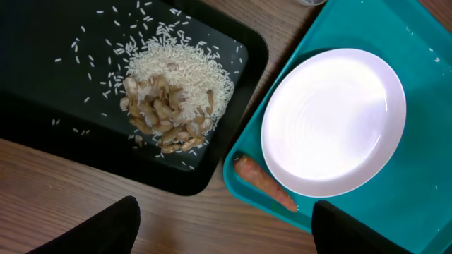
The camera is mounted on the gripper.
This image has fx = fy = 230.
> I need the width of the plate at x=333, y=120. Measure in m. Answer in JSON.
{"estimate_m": 0.189}
